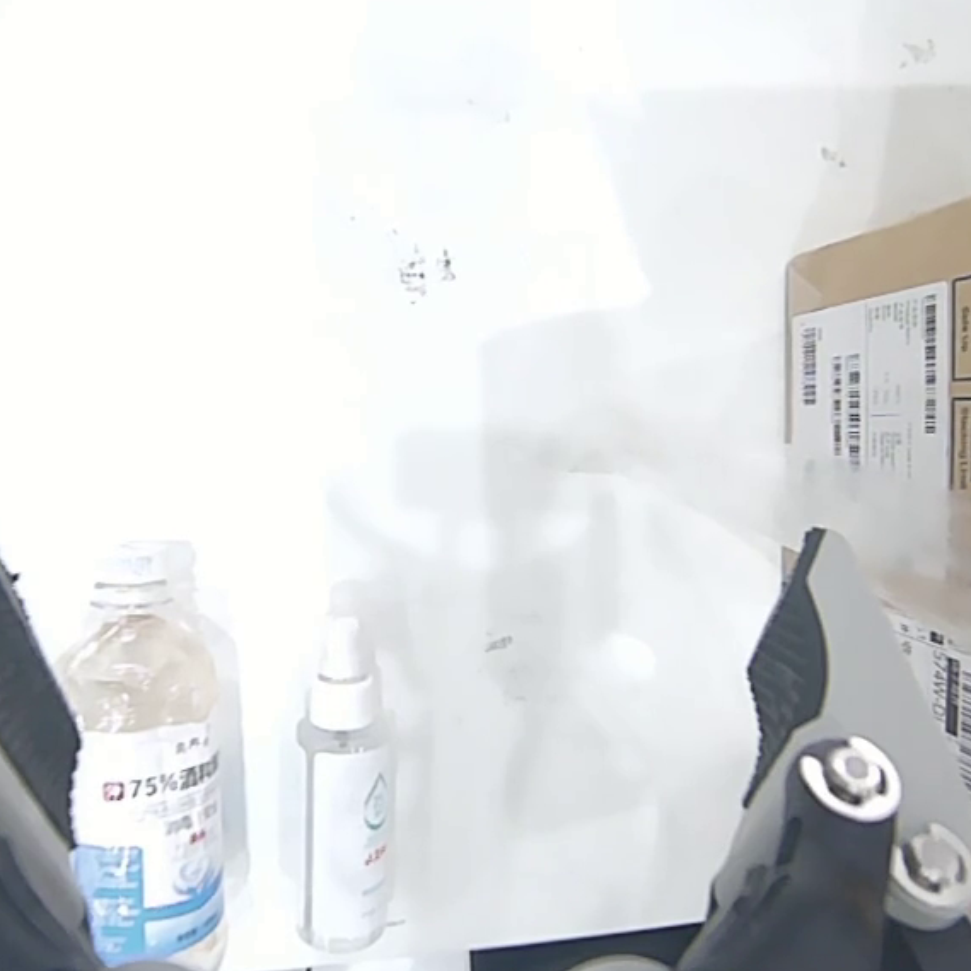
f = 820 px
Looking at this picture, how long is the bottle near (342, 736)?
14.2 centimetres
Would the bottle near (342, 736) make it through a 8 centimetres-wide passage? Reply YES or NO.
YES
